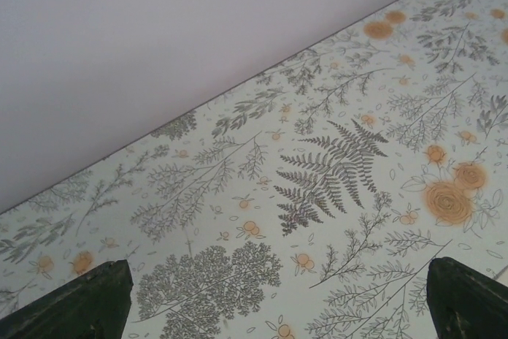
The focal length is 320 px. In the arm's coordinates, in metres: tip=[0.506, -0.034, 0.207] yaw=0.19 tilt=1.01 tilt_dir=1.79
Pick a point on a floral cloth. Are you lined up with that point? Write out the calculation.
Floral cloth: at (382, 159)
Where the gripper would land, going straight down: (291, 332)
Offset right in the image ≈ 0.103 m
Offset up in the image ≈ 0.161 m
Image right, in the arm's axes = (cos(yaw), sin(yaw)) = (cos(0.19), sin(0.19)) = (0.982, 0.189)
Image up, in the arm's axes = (-sin(yaw), cos(yaw)) = (-0.189, 0.982)
Move = offset right × image right + offset up × image up = 0.103 × (0.982, 0.189) + 0.161 × (-0.189, 0.982) = (0.071, 0.178) m
Target = tip + move = (0.506, -0.034) + (0.071, 0.178) = (0.577, 0.144) m
Length of the move = √(0.071² + 0.178²) = 0.192 m
Lined up (within 0.02 m)? 0.192 ≥ 0.02, so no
